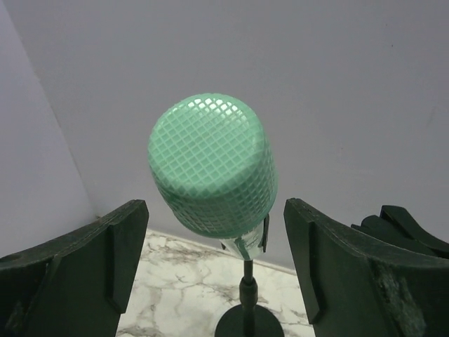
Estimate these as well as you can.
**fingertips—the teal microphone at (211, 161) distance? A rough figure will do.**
Approximately 8 centimetres.

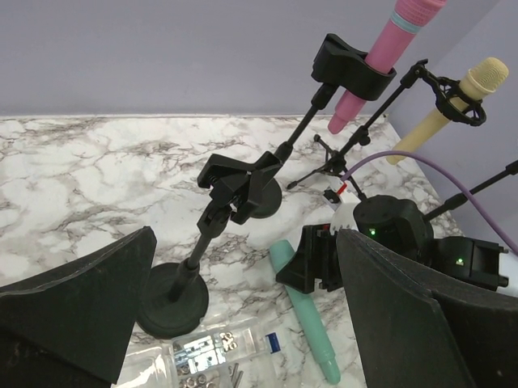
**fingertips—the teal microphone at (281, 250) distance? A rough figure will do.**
Approximately 40 centimetres.

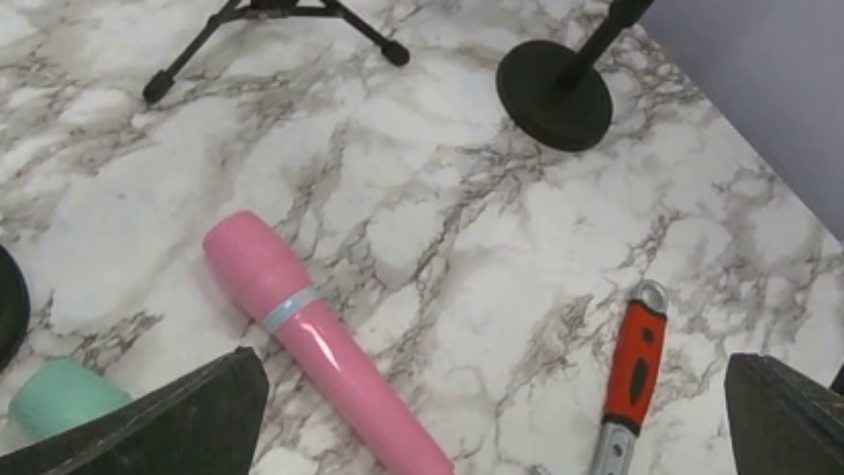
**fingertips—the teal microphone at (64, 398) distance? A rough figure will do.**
Approximately 33 centimetres.

